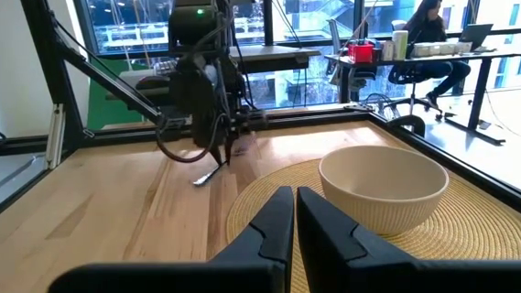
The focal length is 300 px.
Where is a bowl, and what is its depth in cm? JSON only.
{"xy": [385, 182], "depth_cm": 42.1}
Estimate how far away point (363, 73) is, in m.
3.043
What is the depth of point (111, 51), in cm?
314.7
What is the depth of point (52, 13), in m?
0.608
